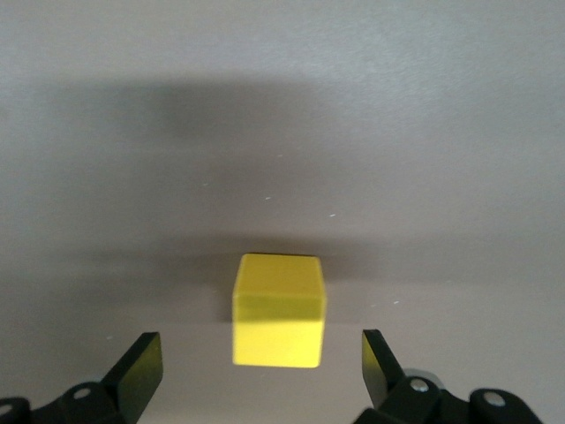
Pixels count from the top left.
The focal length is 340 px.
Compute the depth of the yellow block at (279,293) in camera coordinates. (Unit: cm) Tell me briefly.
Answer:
Measured from the camera, the yellow block at (279,293) is 19.0 centimetres away.
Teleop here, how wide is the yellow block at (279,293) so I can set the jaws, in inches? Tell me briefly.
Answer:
A grasp on the yellow block at (279,293) requires a jaw opening of about 2.0 inches.
